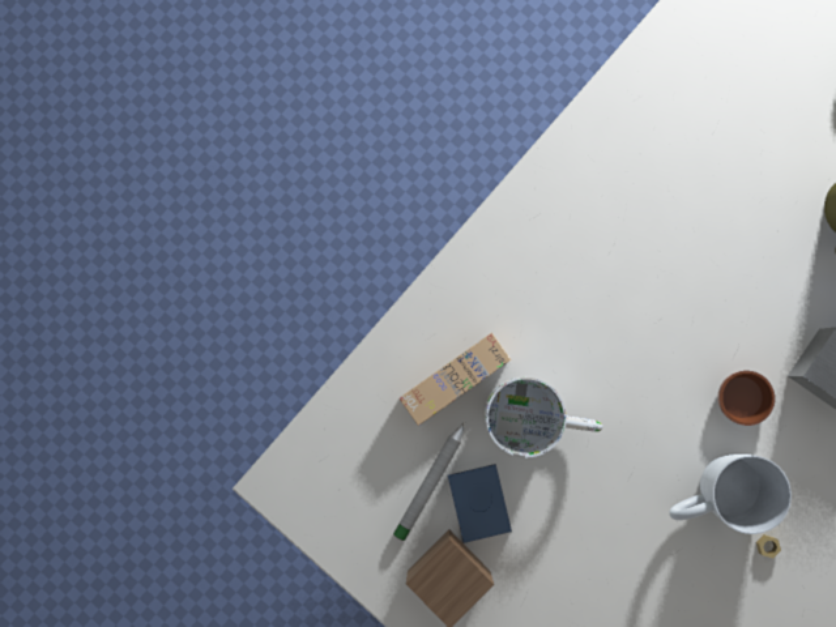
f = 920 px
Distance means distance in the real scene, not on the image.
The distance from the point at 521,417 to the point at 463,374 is 78 mm.
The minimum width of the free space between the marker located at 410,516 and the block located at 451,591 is 23 mm.
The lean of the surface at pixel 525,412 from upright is 90 deg.
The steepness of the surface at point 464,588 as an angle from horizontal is 0 deg.
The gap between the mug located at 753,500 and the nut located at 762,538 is 26 mm.
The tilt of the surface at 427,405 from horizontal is 0 deg.
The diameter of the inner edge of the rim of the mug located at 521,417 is 70 mm.
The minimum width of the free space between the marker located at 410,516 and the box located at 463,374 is 24 mm.
